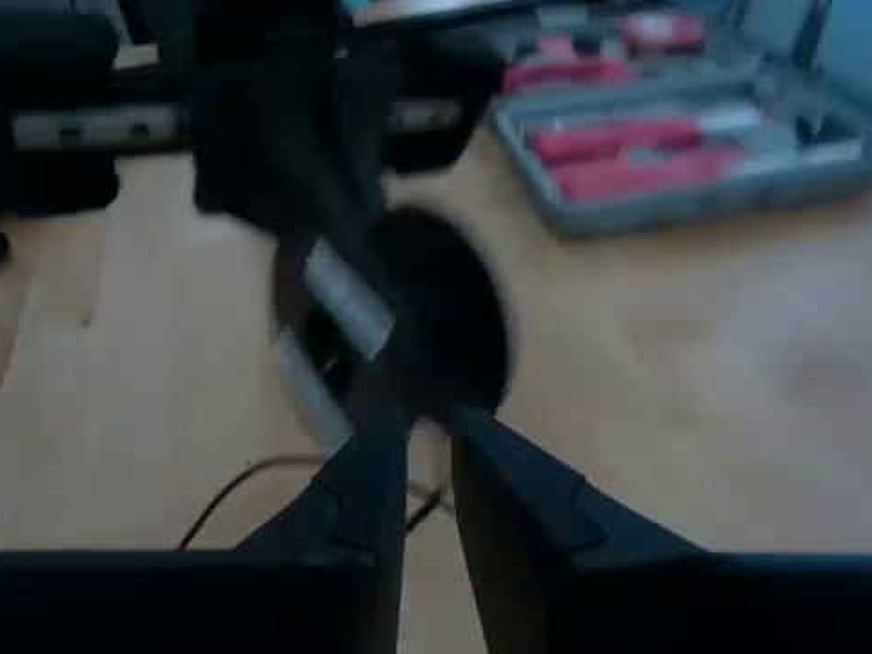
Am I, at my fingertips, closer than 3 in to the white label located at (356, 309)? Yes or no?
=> yes
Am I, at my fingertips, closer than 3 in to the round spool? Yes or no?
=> yes
